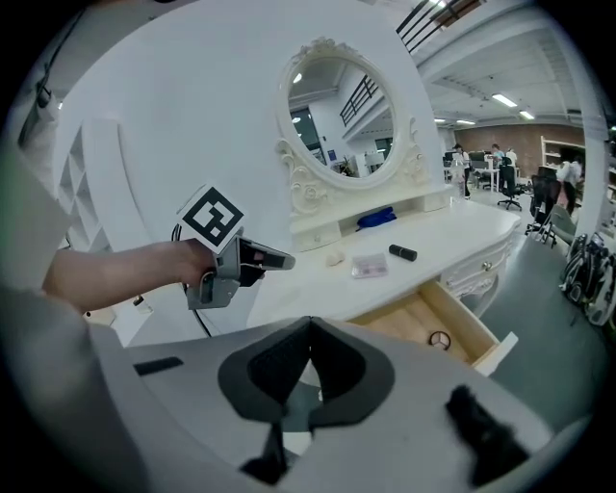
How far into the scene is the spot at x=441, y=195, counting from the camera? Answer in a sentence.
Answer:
Along the camera's viewing axis, the spot at x=441, y=195 is 48.2 centimetres out.
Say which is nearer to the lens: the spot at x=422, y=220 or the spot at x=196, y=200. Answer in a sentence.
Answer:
Of the spot at x=422, y=220 and the spot at x=196, y=200, the lower depth value goes to the spot at x=196, y=200.
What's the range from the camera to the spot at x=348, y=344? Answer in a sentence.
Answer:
Judging by eye, the spot at x=348, y=344 is 6.6 centimetres from the camera.
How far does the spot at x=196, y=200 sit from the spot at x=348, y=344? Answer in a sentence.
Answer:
The direct distance between the spot at x=348, y=344 and the spot at x=196, y=200 works out to 19.6 centimetres.
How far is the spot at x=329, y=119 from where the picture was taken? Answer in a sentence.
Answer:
Judging by eye, the spot at x=329, y=119 is 423.1 centimetres from the camera.
